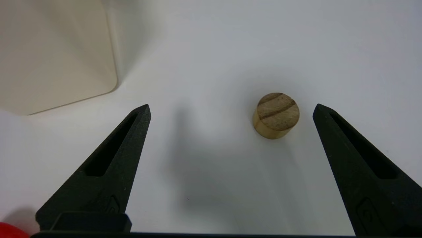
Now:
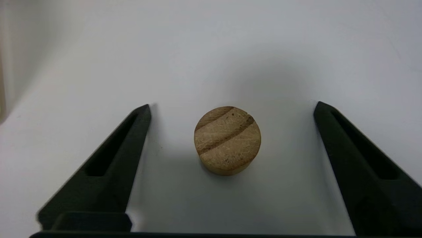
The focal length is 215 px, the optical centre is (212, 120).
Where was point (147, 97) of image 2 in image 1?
[216, 83]
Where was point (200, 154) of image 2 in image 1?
[261, 120]
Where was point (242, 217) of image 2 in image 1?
[277, 167]
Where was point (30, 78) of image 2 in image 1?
[133, 61]
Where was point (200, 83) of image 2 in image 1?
[253, 79]
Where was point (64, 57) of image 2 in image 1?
[157, 49]
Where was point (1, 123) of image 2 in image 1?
[115, 89]
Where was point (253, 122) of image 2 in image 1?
[295, 104]
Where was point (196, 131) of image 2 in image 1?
[258, 105]
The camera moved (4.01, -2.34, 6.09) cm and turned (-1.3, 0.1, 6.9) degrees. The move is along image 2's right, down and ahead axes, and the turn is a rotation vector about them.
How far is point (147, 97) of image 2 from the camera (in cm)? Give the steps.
Match in image 1: (216, 83)
Lens distortion: small
With the camera's turn undone = (216, 83) rotated by (1.3, -0.1, -6.9) degrees = (211, 78)
Disparity in x = 211 - 147 = 64 px
Pixels from centre = 211 - 212 = -1 px
Depth = (focal length * move right - pixels from centre * move ahead) / disparity = (215 * 4.01 - (-1) * 6.09) / 64 = (862.15 - (-6.09)) / 64 = 868.24 / 64 = 13.6 cm
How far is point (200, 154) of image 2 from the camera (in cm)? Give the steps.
Match in image 1: (261, 120)
Lens distortion: small
With the camera's turn undone = (261, 120) rotated by (1.3, -0.1, -6.9) degrees = (260, 109)
Disparity in x = 260 - 200 = 60 px
Pixels from centre = 260 - 212 = 48 px
Depth = (focal length * move right - pixels from centre * move ahead) / disparity = (215 * 4.01 - 48 * 6.09) / 60 = (862.15 - 292.32) / 60 = 569.83 / 60 = 9.5 cm
